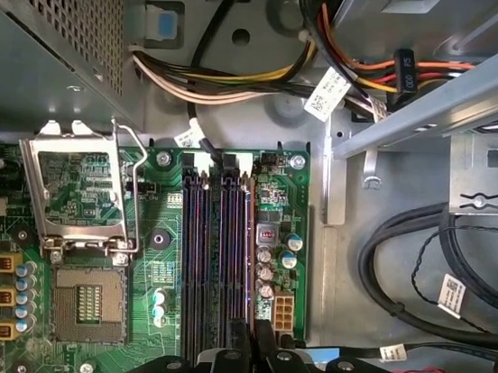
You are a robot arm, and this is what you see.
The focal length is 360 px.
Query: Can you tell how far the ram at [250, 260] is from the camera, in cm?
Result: The ram at [250, 260] has a depth from the camera of 18.2 cm.
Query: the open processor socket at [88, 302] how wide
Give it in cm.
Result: The open processor socket at [88, 302] has a width of 3.9 cm.
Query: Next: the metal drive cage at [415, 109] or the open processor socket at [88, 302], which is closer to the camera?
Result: The nearer to the camera, of the metal drive cage at [415, 109] and the open processor socket at [88, 302], is the metal drive cage.
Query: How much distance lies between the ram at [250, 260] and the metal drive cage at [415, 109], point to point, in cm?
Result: Going straight from the ram at [250, 260] to the metal drive cage at [415, 109] covers 10.2 cm.
